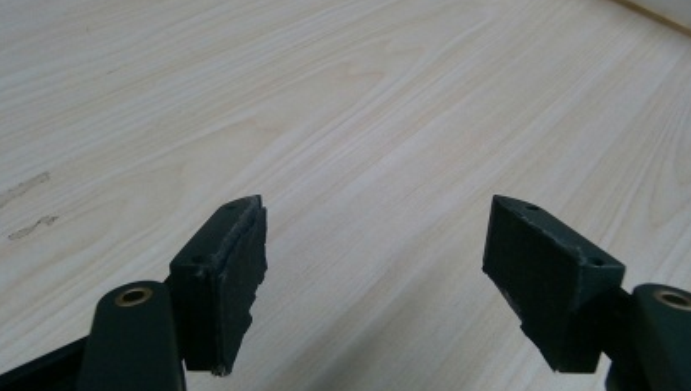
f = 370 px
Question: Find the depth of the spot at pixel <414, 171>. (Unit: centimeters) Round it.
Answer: approximately 19 cm

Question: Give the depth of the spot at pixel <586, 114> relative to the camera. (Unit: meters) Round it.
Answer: approximately 0.23 m

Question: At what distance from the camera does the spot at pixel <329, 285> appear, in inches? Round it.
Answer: approximately 6 in

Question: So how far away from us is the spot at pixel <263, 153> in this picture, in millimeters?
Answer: approximately 192 mm

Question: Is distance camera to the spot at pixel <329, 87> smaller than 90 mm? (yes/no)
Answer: no

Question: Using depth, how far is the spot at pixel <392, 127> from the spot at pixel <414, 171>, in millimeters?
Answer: approximately 32 mm

